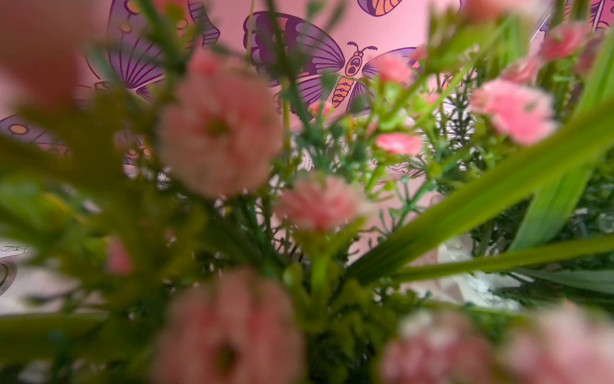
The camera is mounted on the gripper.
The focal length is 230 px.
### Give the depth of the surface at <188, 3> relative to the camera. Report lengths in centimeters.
about 23.7 centimeters

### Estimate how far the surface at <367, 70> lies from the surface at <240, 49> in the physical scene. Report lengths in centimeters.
about 21.7 centimeters

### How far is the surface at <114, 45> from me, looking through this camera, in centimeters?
about 23.2 centimeters

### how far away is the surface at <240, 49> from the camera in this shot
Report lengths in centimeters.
about 29.0 centimeters

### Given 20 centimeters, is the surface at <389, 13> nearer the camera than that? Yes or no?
no

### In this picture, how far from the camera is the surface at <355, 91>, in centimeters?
about 40.7 centimeters

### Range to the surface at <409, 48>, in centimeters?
about 38.9 centimeters

